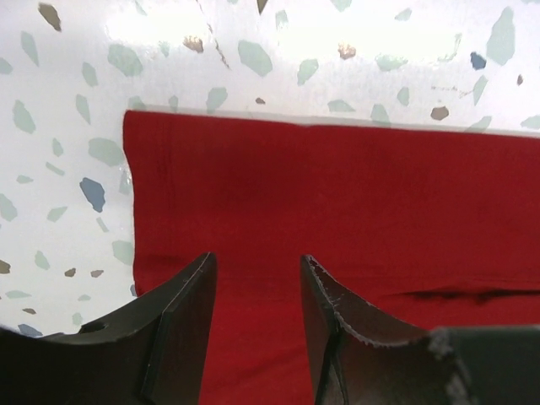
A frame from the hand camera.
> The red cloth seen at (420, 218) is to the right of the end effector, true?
yep
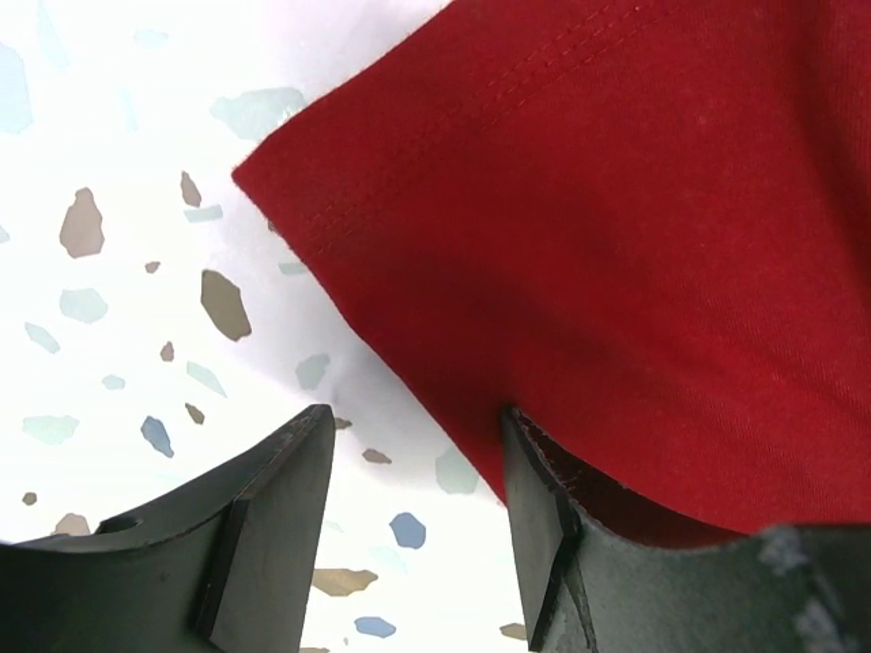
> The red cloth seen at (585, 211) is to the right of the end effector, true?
yep
